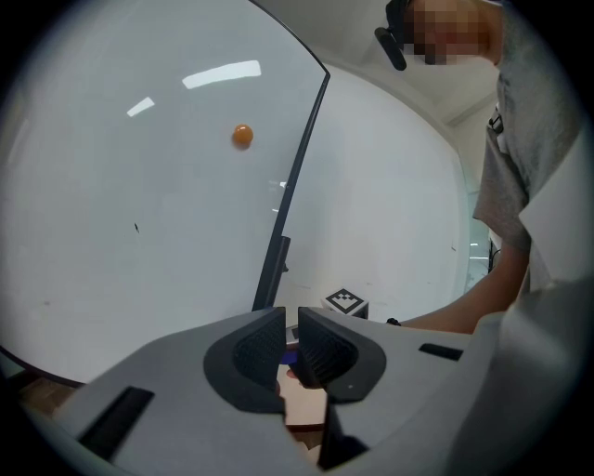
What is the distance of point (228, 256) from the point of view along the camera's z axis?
0.200 m

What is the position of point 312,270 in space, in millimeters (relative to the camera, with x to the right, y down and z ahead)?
(61, 124, 543)

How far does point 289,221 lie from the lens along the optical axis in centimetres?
53.6

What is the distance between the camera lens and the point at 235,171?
186 millimetres

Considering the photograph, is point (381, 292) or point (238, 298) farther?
point (381, 292)

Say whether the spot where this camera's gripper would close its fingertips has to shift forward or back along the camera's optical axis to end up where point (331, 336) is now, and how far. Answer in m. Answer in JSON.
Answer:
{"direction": "back", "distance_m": 0.041}

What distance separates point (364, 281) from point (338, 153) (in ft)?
1.975

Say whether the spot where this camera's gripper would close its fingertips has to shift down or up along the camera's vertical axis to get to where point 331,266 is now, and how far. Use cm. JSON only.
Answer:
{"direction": "down", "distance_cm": 6.0}

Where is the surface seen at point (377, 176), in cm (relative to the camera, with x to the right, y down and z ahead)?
(40.7, -31.6, 61.7)

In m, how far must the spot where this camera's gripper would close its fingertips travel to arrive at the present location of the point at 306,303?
0.473

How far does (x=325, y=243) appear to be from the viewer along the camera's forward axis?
21.89 inches

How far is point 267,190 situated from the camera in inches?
9.06

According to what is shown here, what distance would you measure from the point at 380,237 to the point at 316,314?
637 millimetres

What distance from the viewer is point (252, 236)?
22.3 centimetres

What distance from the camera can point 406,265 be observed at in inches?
24.54

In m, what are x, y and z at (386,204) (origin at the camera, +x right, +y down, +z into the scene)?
(0.445, -0.167, 0.616)

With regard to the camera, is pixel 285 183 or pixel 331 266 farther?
pixel 331 266

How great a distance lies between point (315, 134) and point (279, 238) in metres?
0.605

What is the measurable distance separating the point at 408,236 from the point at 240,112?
850 mm

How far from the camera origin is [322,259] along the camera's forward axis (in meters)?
0.551

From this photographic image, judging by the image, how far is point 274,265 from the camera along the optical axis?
25.1 centimetres

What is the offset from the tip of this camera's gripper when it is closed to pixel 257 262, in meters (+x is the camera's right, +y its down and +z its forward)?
(-0.076, -0.012, 0.125)

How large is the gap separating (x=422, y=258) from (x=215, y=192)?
98.3cm

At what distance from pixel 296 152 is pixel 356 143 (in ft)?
1.852

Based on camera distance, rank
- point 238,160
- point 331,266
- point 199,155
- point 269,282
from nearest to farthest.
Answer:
1. point 199,155
2. point 238,160
3. point 269,282
4. point 331,266

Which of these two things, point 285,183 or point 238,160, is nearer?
point 238,160

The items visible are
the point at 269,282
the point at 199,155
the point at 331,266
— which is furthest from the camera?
the point at 331,266
